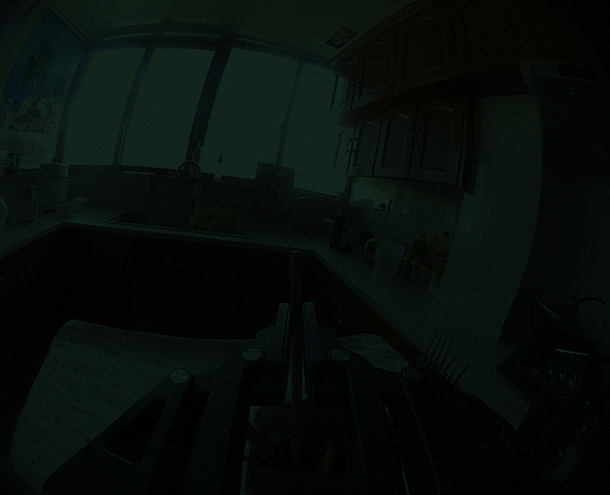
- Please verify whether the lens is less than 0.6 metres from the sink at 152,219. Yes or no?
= No.
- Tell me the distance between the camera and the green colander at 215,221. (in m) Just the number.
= 1.31
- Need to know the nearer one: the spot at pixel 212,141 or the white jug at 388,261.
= white jug at 388,261
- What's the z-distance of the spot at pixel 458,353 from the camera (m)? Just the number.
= 0.46
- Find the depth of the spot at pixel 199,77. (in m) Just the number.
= 1.40
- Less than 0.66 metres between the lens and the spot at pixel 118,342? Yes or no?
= Yes.
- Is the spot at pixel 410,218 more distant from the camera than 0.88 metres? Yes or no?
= Yes.
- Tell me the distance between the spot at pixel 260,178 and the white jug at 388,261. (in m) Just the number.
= 0.95
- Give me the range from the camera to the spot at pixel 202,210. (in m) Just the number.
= 1.33
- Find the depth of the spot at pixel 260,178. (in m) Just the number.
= 1.46
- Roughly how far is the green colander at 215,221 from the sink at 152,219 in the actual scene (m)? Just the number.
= 0.45
